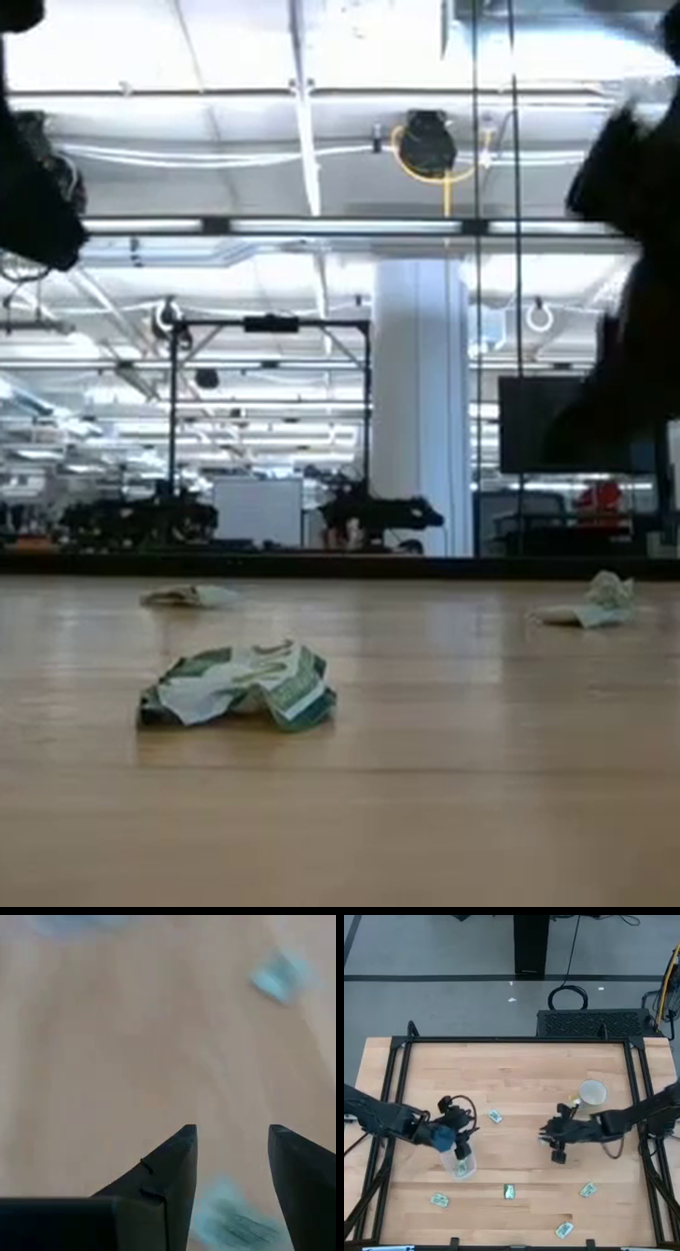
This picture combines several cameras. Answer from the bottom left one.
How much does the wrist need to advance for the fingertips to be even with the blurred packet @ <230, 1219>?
2.2 centimeters
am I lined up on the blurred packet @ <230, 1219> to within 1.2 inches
no
